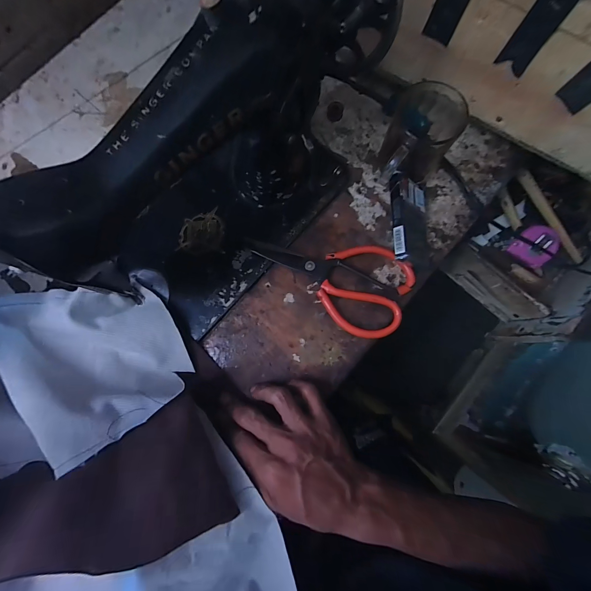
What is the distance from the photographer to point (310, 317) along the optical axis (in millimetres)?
342

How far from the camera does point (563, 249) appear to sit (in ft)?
1.440

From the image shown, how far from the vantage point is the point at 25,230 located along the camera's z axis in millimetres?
170

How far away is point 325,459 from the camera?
271 millimetres

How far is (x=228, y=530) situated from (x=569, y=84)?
0.531 meters

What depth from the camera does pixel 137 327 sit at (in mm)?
311

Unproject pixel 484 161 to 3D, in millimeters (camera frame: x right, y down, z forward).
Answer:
(239, -169, 370)

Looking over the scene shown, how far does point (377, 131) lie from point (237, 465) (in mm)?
422

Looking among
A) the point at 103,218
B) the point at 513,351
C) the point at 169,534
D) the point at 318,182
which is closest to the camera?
the point at 103,218

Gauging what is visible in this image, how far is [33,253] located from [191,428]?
17.9 centimetres

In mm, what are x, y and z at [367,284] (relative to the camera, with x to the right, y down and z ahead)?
(85, -13, 348)

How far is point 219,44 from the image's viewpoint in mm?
195

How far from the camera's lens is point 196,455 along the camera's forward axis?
25.7cm

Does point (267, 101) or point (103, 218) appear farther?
point (267, 101)

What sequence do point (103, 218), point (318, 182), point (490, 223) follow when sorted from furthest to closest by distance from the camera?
point (490, 223)
point (318, 182)
point (103, 218)

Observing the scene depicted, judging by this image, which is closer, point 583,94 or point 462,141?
point 583,94

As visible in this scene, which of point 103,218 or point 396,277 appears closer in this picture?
point 103,218

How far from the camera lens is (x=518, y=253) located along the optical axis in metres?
0.436

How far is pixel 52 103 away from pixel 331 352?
499 mm

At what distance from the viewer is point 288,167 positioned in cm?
32.5

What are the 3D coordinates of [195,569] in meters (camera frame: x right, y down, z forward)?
(-0.087, 0.239, 0.255)

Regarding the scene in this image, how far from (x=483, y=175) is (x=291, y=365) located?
335mm

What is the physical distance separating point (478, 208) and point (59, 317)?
48.3 centimetres
